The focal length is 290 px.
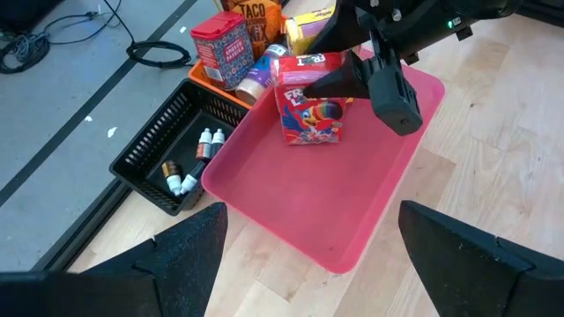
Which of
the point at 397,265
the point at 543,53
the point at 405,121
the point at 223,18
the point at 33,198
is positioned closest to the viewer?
the point at 405,121

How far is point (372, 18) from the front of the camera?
237 mm

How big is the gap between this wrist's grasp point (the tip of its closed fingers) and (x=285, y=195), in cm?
25.6

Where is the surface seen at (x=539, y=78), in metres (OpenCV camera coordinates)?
(0.356, -0.115, 0.393)

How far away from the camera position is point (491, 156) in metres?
0.359

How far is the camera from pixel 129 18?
171.3 cm

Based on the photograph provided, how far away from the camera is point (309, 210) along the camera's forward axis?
35.4 centimetres

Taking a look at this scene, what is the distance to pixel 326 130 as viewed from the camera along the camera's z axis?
0.346 meters

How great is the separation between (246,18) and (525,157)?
0.404m

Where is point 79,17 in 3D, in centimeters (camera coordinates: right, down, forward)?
(-127.8, -90.2, 176.2)

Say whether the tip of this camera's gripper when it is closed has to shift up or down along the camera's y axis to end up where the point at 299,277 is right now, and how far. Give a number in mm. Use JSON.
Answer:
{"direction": "down", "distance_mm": 115}

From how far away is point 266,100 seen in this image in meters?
0.354

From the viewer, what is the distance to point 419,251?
9.2cm

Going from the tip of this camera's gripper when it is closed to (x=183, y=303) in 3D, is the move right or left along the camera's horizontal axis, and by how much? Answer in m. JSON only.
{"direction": "left", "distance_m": 0.036}

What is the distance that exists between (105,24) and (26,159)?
2.964ft

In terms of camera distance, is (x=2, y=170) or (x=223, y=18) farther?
(x=2, y=170)

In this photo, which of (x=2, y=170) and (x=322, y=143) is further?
(x=2, y=170)

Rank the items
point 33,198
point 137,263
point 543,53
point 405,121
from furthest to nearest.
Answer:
point 33,198, point 543,53, point 405,121, point 137,263

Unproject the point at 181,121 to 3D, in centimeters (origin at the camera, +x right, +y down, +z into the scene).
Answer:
(-14.4, -5.6, 40.2)

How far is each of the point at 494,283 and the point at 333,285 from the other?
281mm

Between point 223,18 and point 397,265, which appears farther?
point 223,18

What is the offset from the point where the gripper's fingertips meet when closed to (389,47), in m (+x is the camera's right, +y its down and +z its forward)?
(0.074, -0.111, 0.119)

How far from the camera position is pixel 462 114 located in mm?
384

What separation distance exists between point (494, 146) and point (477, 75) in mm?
113

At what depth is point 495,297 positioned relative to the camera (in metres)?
0.063

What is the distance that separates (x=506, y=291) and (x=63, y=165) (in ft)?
5.707

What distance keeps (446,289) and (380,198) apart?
27.8 centimetres
